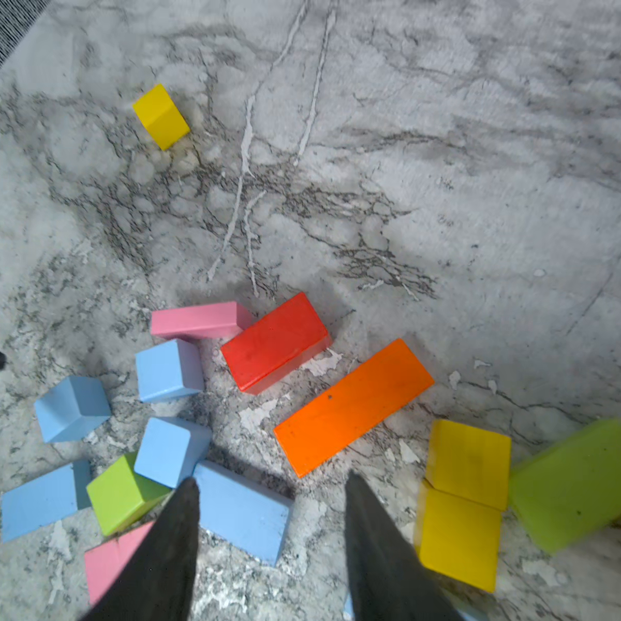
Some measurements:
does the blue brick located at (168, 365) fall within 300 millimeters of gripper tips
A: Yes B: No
A
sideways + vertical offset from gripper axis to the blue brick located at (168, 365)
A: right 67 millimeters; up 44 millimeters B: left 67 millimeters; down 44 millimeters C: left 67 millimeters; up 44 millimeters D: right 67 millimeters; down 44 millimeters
B
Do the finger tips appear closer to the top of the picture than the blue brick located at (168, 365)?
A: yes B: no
B
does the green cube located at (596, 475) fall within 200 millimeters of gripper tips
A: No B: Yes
B
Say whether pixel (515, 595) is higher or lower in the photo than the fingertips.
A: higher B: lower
B
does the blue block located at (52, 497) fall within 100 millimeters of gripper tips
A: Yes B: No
B
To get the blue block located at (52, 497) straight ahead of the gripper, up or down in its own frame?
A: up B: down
B
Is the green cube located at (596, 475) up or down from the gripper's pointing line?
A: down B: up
A
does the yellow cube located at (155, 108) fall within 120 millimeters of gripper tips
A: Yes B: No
B
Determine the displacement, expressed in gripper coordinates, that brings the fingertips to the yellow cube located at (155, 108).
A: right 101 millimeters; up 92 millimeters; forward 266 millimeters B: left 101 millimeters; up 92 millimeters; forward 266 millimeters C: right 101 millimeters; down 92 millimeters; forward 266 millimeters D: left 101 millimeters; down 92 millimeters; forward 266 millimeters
B
